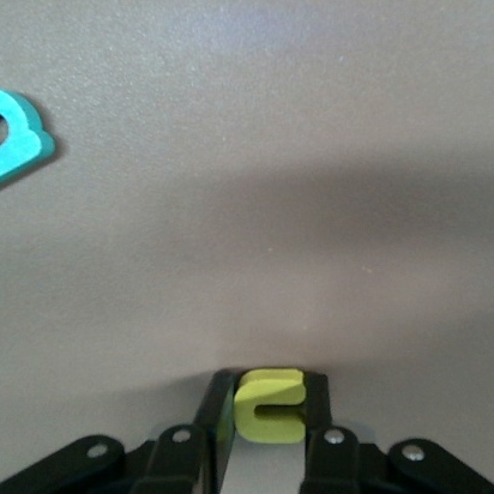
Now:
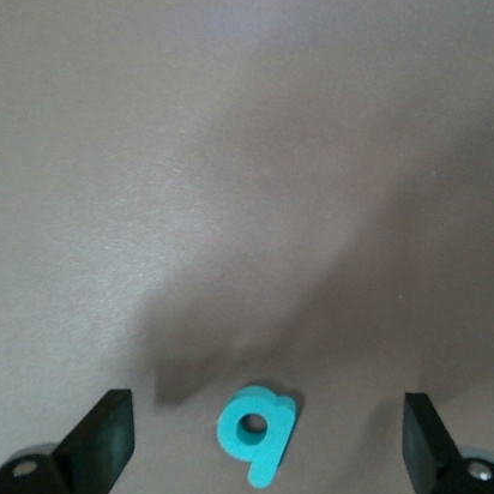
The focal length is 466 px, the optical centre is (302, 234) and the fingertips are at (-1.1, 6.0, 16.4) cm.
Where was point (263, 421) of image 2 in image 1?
[6, 134]
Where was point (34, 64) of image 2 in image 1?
out of view
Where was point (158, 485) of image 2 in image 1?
out of view
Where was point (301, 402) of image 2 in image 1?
[61, 150]
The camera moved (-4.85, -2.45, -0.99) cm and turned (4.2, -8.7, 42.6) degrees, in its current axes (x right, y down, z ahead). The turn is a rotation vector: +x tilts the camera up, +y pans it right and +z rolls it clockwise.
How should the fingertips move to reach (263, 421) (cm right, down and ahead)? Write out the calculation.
Match in image 1: (6, 134)
Lens distortion: small
Corrected for the turn = (6, 134) rotated by (-4.2, 8.7, -42.6) degrees = (112, 357)
Shift in x = 112 - 263 = -151 px
Pixels from centre = 112 - 302 = -190 px
Depth = (focal length * move right - pixels from centre * move ahead) / shift = (466 * (-4.85) - (-190) * (-0.99)) / (-151) = (-2260.1 - 188.1) / (-151) = -2448.2 / (-151) = 16.2 cm
Right of the camera = (x - centre x) * depth / focal length = (263 - 302) * 16.2 / 466 = -1.4 cm
Down from the camera = (y - centre y) * depth / focal length = (421 - 234) * 16.2 / 466 = 6.5 cm
Offset = (right, down, depth) - fingertips = (-1.4, 6.5, 16.2) - (-1.1, 6.0, 16.4) = (-0.3, 0.5, -0.2) cm
Between the fingers? yes
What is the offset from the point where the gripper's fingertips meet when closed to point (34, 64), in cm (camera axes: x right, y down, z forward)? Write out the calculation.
Match in image 1: out of view, so can't triangulate
Estimated depth: about 15.2 cm
Right of the camera: about -8.9 cm
Down from the camera: about -5.6 cm
Offset = (right, down, depth) - fingertips = (-8.9, -5.6, 15.2) - (-1.1, 6.0, 16.4) = (-7.8, -11.6, -1.2) cm
Between the fingers? no
